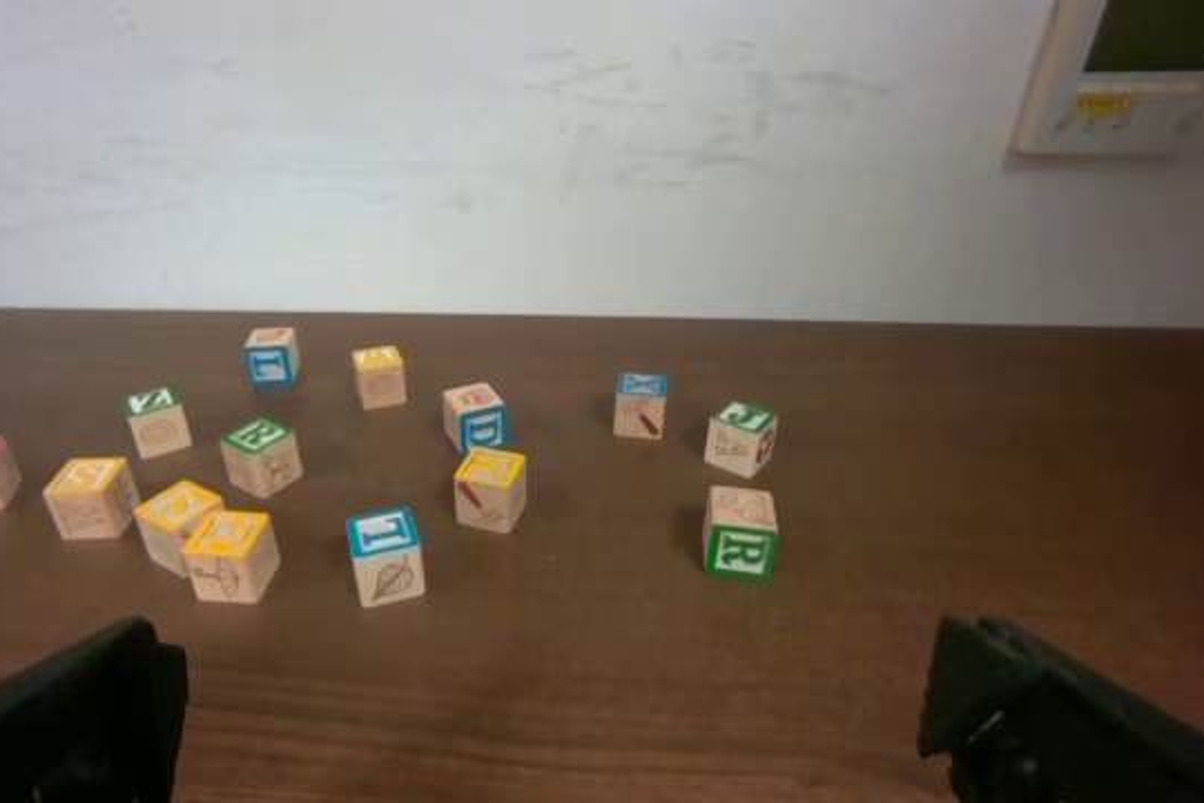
Question: Tell me how wide the cube located at column 382, row 534 is. (in cm) Use a full sentence.
Answer: Edge to edge, the cube located at column 382, row 534 spans 3.0 cm.

Question: Tell me the distance from the viewpoint to the cube located at column 382, row 534. (in cm) Use a full sentence.
Answer: The image puts the cube located at column 382, row 534 at a depth of 33.1 cm.

